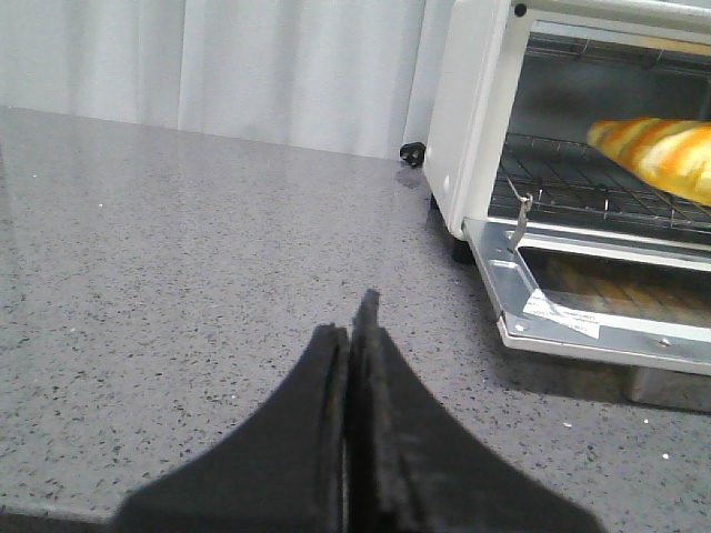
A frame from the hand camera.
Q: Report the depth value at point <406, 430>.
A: 7.7 centimeters
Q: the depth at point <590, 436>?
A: 25.8 centimeters
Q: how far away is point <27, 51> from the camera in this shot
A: 72.3 centimeters
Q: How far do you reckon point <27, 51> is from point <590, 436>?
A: 79.3 centimeters
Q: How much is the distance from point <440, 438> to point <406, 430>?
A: 0.5 centimeters
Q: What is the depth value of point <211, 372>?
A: 26.5 centimeters
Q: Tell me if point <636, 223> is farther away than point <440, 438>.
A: yes
